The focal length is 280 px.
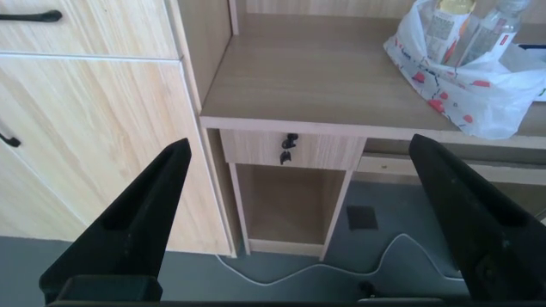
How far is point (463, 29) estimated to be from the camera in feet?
1.789

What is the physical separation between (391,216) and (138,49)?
100.3 centimetres

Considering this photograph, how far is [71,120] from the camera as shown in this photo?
1.715 feet

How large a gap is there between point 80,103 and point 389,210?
103.1 cm

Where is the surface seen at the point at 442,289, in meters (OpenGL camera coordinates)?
(0.555, -0.446, -0.912)

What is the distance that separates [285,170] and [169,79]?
2.266 feet

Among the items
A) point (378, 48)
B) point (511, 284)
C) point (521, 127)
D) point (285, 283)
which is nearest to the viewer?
point (511, 284)

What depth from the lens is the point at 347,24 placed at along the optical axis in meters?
0.731

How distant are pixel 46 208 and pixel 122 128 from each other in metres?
0.465

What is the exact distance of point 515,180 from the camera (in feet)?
1.875

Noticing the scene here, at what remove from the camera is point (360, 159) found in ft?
1.853

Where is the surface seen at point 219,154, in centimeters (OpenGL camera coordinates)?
(-11.8, -0.4, -62.4)

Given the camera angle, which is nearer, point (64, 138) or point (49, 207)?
point (64, 138)

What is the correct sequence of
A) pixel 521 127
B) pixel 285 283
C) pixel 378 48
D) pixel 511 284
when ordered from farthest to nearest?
pixel 285 283
pixel 378 48
pixel 521 127
pixel 511 284

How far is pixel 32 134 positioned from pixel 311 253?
0.816 meters

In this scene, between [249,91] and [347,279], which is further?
[347,279]

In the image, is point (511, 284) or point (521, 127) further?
point (521, 127)

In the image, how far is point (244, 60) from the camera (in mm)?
615

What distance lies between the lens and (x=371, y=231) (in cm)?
102.9

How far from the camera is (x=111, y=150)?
57.4cm

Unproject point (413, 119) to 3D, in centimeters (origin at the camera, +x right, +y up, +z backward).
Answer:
(24.8, 5.8, -49.9)

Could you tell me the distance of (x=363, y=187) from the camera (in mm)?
1146

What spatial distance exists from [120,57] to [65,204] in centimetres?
53.7
